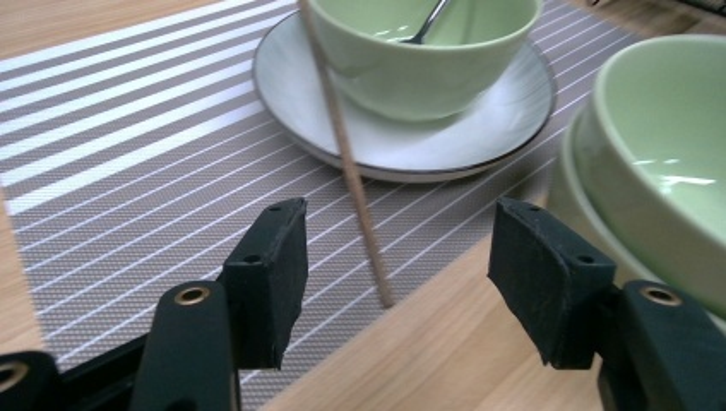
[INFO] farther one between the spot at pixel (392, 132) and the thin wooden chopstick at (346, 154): The spot at pixel (392, 132).
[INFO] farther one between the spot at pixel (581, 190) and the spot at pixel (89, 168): The spot at pixel (89, 168).
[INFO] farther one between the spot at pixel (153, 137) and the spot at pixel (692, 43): The spot at pixel (153, 137).
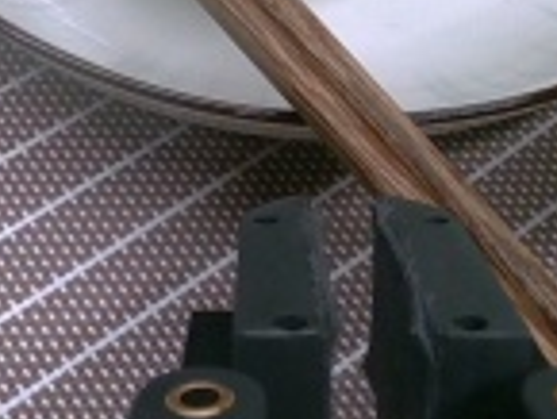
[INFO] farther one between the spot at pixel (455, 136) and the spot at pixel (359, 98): The spot at pixel (455, 136).
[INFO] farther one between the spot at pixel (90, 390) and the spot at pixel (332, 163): The spot at pixel (332, 163).
